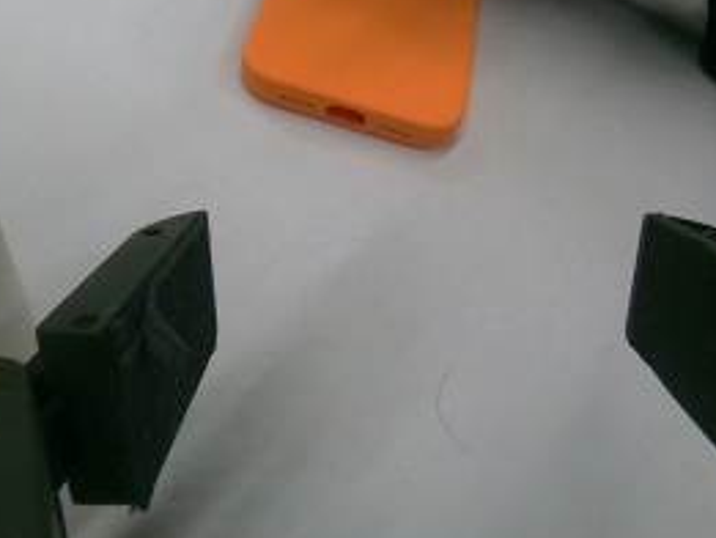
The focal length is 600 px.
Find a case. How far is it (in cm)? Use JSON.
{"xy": [371, 28], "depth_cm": 20.3}
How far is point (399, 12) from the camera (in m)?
0.211
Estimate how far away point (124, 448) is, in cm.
6.5
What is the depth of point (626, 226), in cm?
19.8
